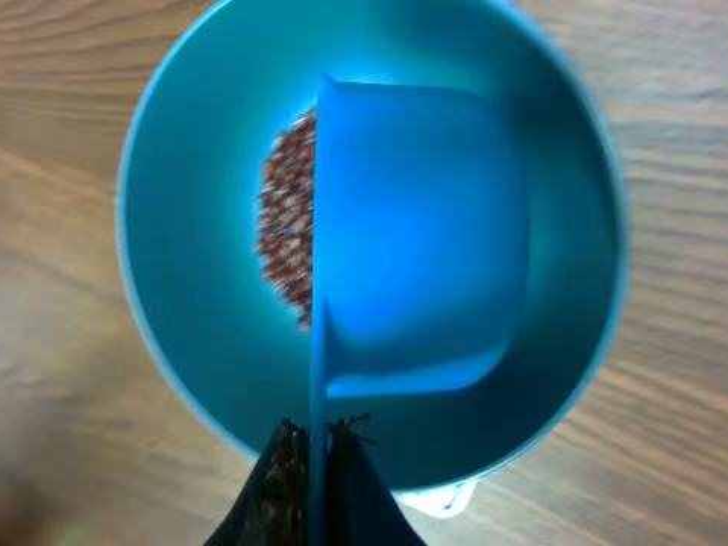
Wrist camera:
Hey, which is nearer the camera, the surface at column 176, row 511 or the surface at column 252, row 313? Answer in JSON.

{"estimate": "surface at column 252, row 313"}

Of the surface at column 487, row 64 and the surface at column 117, row 351, which is a longer way from the camera? Answer in JSON.

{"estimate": "surface at column 117, row 351"}

For the surface at column 601, row 401 and the surface at column 577, row 335, whose distance to the camera is larger? Answer in JSON.

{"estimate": "surface at column 601, row 401"}

